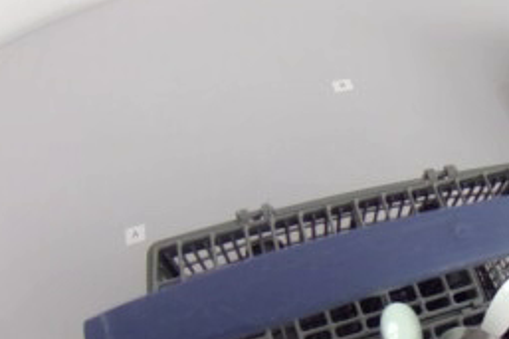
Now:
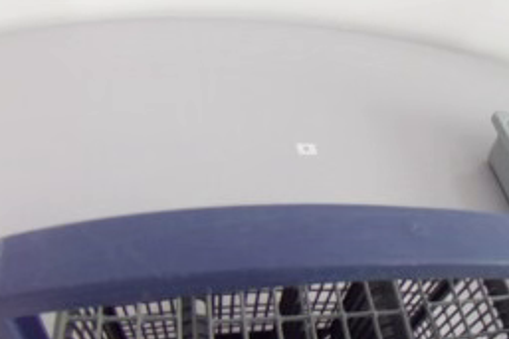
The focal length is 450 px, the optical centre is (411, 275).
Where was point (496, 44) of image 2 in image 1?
out of view
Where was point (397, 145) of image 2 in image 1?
[433, 66]
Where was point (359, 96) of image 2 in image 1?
[388, 20]
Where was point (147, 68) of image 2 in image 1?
[169, 36]
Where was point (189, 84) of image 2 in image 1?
[213, 42]
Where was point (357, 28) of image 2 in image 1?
out of view
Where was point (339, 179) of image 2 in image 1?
[378, 111]
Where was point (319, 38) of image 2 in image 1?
out of view
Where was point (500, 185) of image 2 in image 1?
out of view
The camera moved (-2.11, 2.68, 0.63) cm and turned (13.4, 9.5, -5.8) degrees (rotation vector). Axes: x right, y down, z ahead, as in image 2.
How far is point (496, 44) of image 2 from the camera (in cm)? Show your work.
Match in image 1: out of view, so can't triangulate
Depth by eye ≈ 70.0 cm
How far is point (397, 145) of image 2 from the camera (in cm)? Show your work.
Match in image 1: (433, 66)
Lens distortion: too large to triangulate
Depth by eye ≈ 46.6 cm
